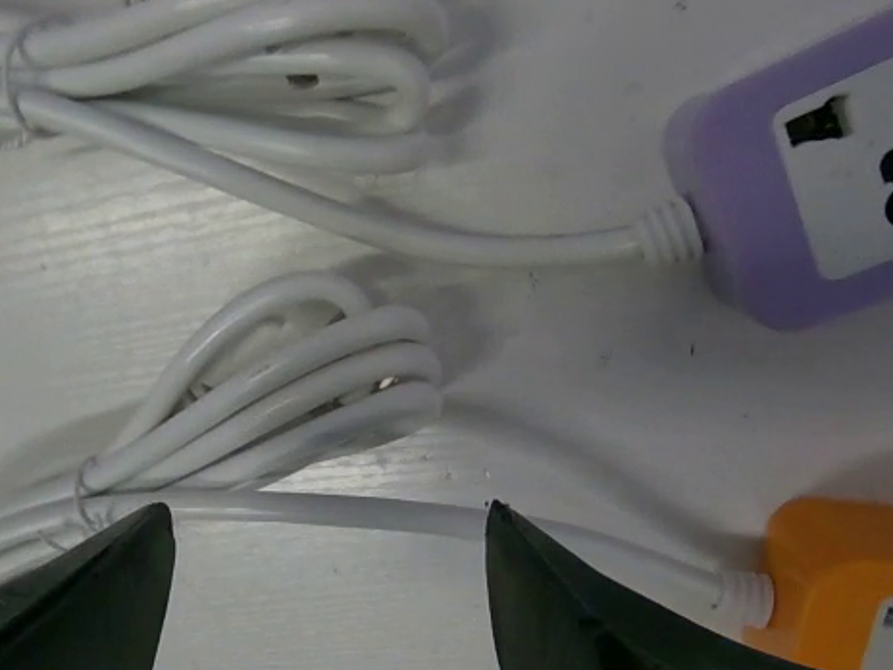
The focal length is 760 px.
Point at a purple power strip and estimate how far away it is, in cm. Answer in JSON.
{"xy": [809, 183], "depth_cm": 13.9}
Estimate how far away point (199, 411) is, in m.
0.175
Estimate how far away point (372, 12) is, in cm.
14.1
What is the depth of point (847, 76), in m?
0.132
